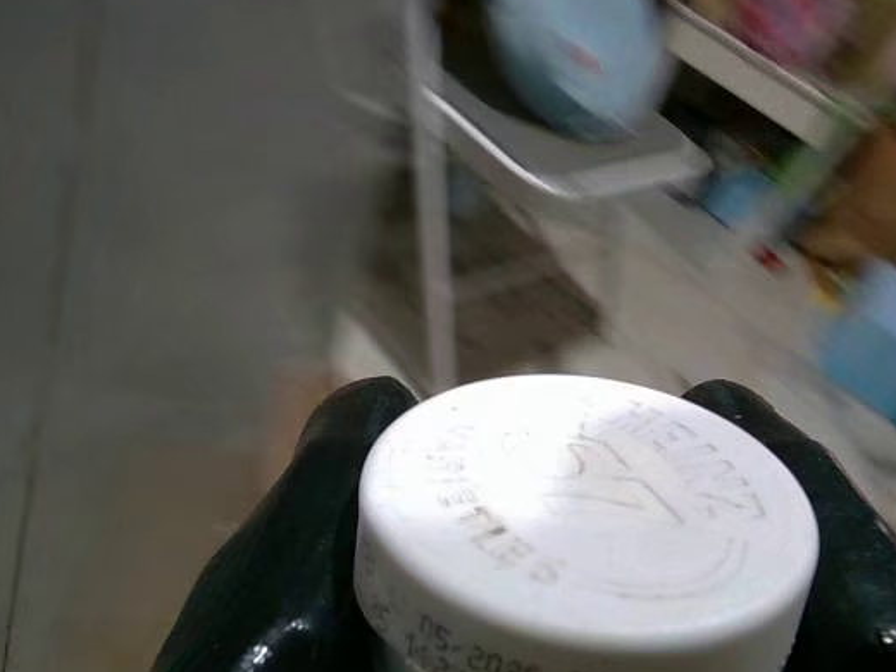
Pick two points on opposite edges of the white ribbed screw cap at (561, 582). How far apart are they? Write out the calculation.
Physical size ≈ 3.8 cm
Opposite edges: (354, 582), (812, 582)
Size in pixels = 812 - 354 = 458 px
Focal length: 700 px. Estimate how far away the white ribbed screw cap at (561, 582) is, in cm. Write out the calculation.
Depth = focal length * physical size / size in pixels = 700 * 3.8 / 458 = 5.8 cm
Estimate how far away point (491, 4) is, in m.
0.859
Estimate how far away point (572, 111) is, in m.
0.893
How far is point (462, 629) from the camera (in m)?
0.052
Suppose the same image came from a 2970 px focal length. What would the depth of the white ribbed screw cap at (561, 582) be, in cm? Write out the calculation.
Depth = focal length * physical size / size in pixels = 2970 * 3.8 / 458 = 24.6 cm
